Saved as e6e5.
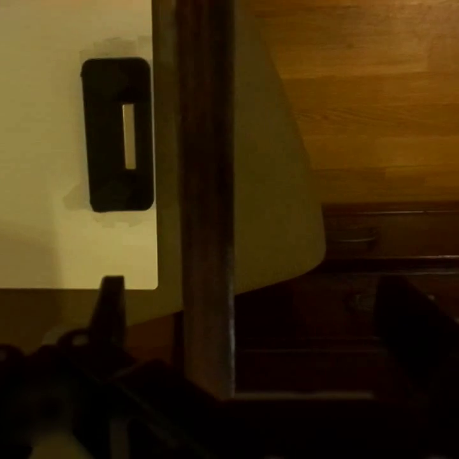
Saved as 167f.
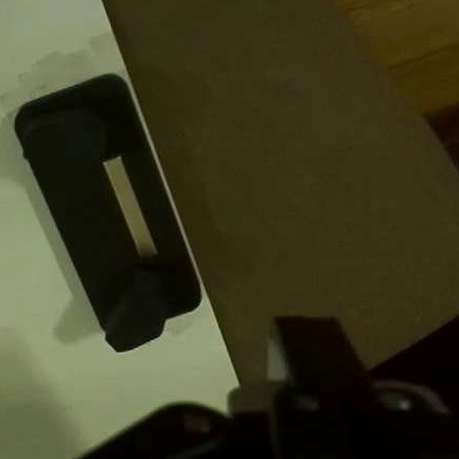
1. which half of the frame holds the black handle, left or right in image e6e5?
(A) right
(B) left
B
